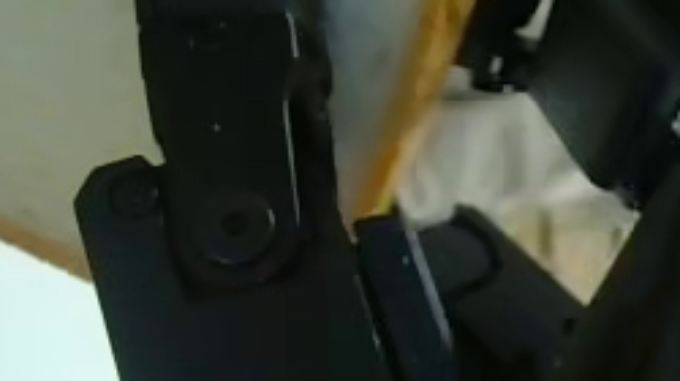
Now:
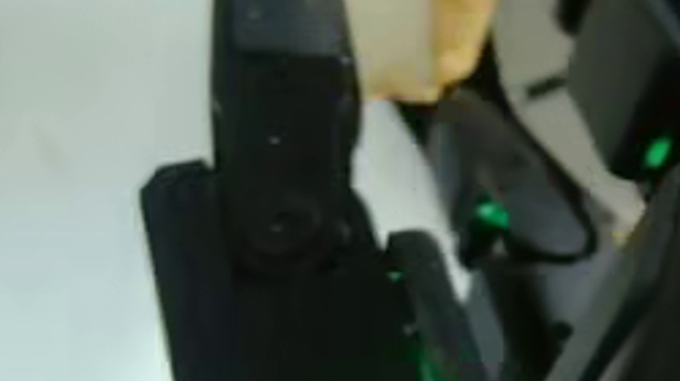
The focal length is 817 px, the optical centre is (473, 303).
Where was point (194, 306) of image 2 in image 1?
on the gripper
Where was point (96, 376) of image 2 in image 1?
out of view
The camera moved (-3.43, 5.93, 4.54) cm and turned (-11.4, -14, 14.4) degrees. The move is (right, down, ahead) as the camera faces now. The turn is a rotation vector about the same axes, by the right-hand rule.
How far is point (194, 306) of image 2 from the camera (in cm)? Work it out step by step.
In image 1: it moves with the camera, so can't triangulate
Depth ≈ 7.7 cm
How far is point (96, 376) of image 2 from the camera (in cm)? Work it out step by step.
In image 1: out of view, so can't triangulate
Depth ≈ 26.1 cm
